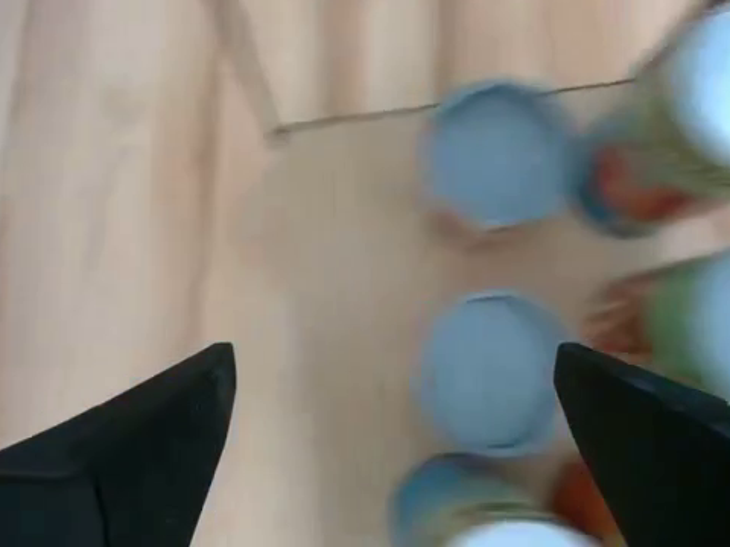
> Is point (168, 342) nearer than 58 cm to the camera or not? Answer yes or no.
yes
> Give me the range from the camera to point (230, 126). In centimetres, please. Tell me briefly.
In this image, the depth of point (230, 126) is roughly 31.8 cm.
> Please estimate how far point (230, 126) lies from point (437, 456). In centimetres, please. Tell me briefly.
A string stretched from point (230, 126) to point (437, 456) would measure 23.4 cm.
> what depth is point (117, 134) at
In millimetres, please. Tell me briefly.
Point (117, 134) is at a depth of 317 mm.
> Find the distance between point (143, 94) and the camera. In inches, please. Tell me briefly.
In this image, the depth of point (143, 94) is roughly 12.7 in.
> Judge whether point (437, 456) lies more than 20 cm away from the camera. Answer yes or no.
yes
